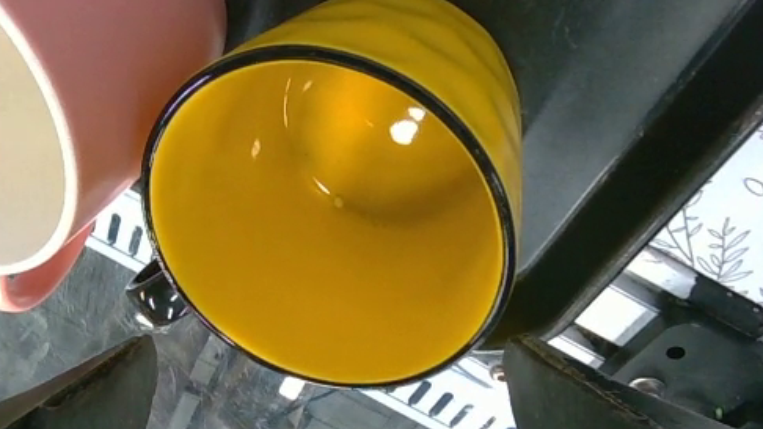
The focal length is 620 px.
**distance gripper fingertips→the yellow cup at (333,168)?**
roughly 7.8 centimetres

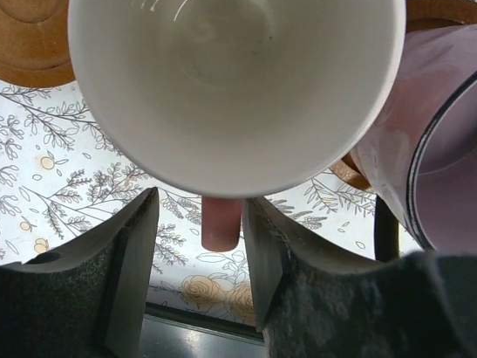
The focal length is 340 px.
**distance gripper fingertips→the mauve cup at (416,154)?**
roughly 8.3 centimetres

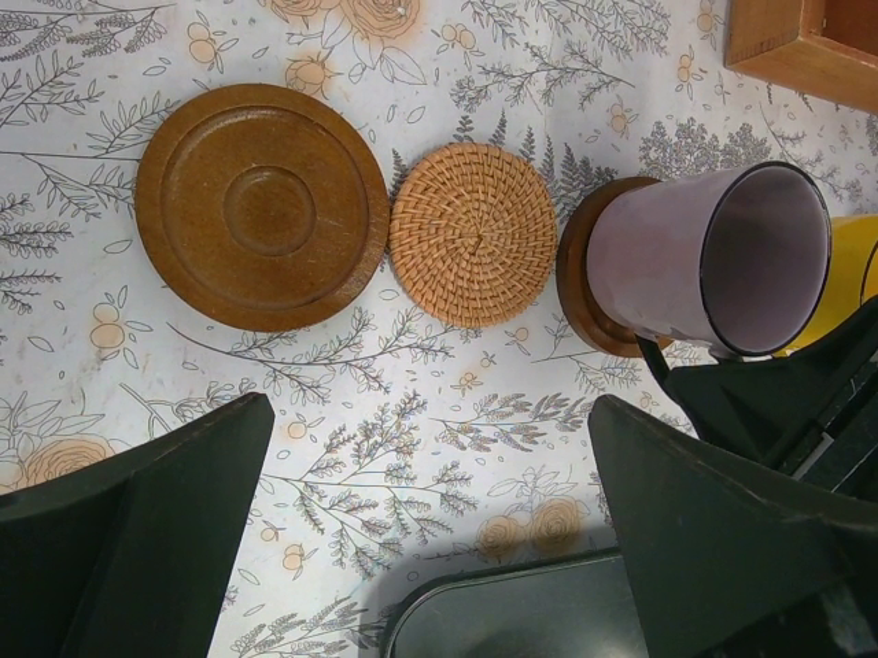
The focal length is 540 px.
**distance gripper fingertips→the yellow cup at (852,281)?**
roughly 26.4 centimetres

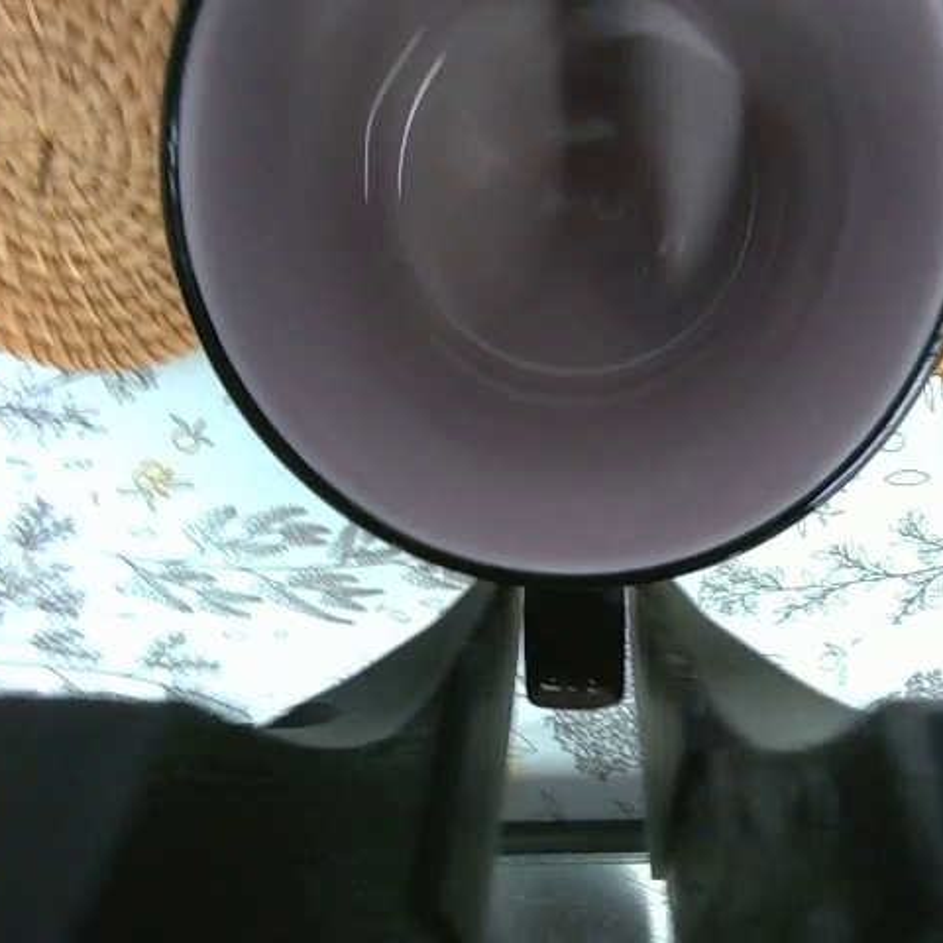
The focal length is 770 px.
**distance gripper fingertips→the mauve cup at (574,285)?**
roughly 6.0 centimetres

